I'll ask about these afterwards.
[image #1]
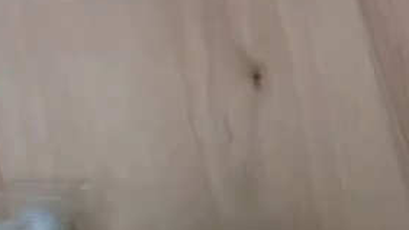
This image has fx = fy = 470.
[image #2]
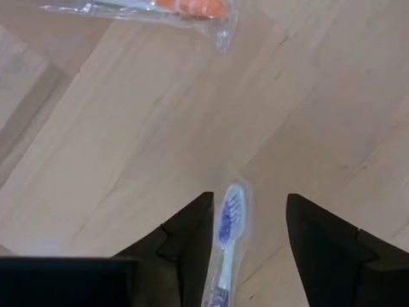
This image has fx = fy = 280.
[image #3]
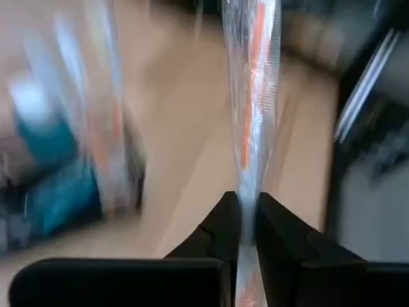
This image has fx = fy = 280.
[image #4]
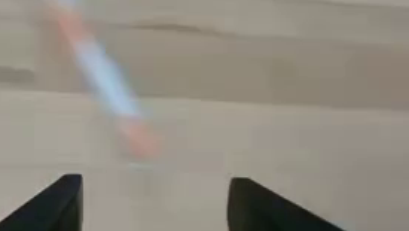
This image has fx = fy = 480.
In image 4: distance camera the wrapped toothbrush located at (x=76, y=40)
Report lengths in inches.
approximately 11.9 in

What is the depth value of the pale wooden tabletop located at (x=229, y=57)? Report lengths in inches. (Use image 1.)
approximately 4.9 in

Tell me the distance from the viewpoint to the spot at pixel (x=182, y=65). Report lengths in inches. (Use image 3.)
approximately 17.6 in

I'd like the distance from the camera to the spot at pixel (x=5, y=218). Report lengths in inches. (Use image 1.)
approximately 4.7 in

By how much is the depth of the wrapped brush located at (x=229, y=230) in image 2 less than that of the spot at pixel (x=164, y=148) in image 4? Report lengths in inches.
5.6 in

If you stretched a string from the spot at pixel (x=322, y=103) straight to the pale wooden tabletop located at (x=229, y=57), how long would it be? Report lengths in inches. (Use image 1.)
approximately 1.1 in

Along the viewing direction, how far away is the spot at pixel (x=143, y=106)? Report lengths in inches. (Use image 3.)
approximately 15.3 in

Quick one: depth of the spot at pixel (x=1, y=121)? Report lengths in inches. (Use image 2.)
approximately 6.0 in

